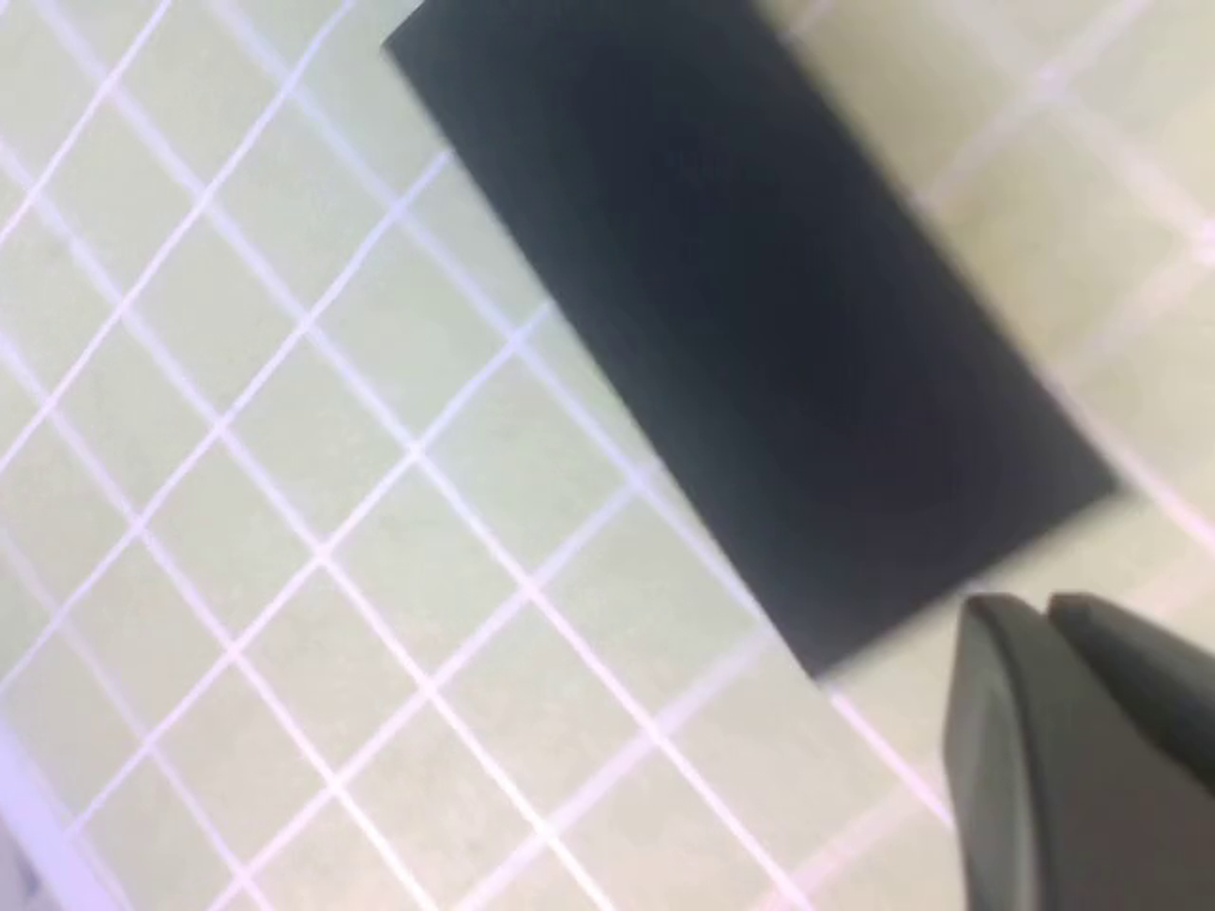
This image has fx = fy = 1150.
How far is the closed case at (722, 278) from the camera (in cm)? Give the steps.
Physical span ≈ 6.7 cm
Edge pixels: (597, 364), (880, 171)
Span in pixels = √((880 - 597)² + (364 - 171)²) = 343 px
Depth = focal length · physical span / span in pixels = 1150 · 6.7 / 343 = 22.5 cm
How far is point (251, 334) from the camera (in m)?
0.32
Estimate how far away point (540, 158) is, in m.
0.24
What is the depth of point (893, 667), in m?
0.26
